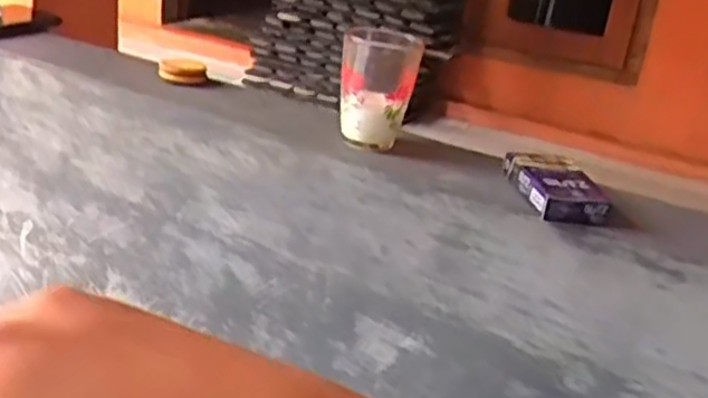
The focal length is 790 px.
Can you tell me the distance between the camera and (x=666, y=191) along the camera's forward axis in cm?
207.0

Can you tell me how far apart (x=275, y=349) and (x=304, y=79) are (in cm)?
163.0

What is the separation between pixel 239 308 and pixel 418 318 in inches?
7.15

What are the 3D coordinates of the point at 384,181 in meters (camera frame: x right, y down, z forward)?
(0.025, -0.014, 0.636)

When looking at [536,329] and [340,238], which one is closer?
[536,329]

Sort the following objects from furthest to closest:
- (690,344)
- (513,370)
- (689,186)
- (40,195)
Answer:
(689,186), (40,195), (513,370), (690,344)

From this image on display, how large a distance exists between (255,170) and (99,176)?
0.601 feet

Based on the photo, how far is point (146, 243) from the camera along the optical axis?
2.526 ft

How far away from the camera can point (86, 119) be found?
0.753 m

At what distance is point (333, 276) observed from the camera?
0.681m

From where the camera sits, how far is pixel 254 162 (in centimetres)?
68.5

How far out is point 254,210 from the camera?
0.703 m

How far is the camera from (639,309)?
57.1 centimetres

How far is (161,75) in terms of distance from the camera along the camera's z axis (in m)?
0.757

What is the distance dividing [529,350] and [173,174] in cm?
35.5

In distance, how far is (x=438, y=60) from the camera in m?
2.258

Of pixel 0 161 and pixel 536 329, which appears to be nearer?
pixel 536 329

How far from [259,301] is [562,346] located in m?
0.274

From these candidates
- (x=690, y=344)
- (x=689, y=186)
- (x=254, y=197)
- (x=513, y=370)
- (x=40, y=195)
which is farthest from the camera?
(x=689, y=186)

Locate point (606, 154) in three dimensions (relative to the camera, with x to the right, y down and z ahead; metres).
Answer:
(0.680, -0.119, 2.131)

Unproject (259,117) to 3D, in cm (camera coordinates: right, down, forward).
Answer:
(-8.4, -7.2, 69.5)

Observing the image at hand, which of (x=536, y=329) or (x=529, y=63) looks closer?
(x=536, y=329)

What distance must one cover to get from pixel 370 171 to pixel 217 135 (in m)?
0.149
